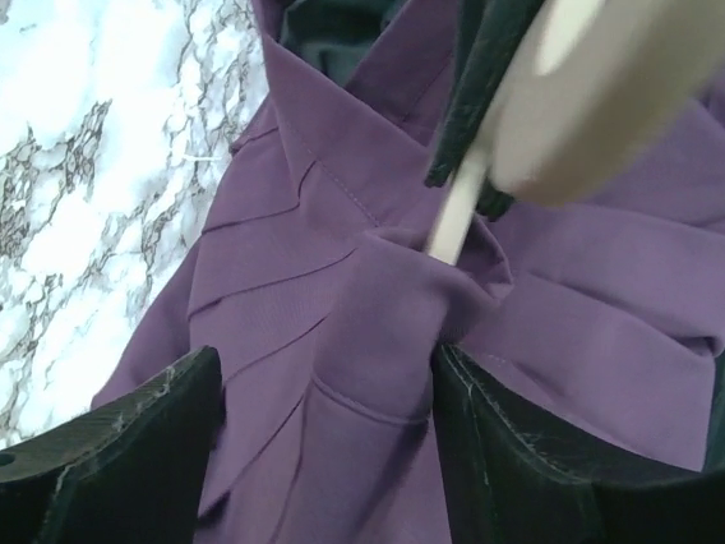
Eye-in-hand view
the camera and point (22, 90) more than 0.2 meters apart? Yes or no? yes
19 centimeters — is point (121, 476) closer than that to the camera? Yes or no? yes
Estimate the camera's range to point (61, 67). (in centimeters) 37.7
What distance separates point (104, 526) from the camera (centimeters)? 7.2
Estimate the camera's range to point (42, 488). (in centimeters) 6.0
